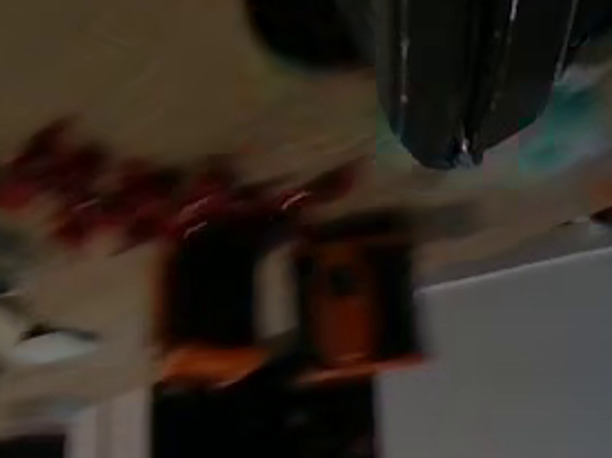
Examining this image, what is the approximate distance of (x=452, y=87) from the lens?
84 mm

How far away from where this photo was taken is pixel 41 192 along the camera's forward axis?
486mm

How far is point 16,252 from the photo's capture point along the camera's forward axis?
1.855 feet

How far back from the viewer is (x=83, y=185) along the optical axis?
0.483 metres

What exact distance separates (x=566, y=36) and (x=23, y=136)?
0.403 metres

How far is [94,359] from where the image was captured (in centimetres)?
82.9

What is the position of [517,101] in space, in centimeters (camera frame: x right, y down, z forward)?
(2.1, -1.3, 8.6)

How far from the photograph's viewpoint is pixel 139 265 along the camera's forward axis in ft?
2.005

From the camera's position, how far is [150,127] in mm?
444

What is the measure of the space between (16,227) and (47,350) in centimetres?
26.6

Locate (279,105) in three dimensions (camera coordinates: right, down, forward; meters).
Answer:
(-0.011, -0.059, 0.427)

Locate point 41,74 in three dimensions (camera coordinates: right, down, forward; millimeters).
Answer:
(-113, -67, 398)

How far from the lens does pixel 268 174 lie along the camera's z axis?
494 mm

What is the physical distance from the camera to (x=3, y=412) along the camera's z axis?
97.8 cm

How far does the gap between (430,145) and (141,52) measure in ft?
1.003
